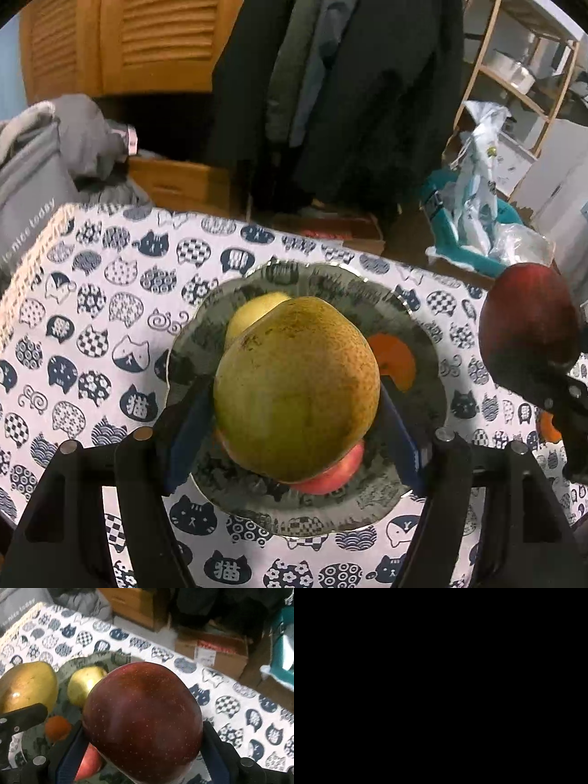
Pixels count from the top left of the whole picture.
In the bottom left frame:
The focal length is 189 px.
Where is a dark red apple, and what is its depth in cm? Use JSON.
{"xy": [142, 723], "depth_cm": 8.6}
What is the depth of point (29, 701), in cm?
14.3
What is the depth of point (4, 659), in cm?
37.6
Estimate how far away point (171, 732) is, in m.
0.087
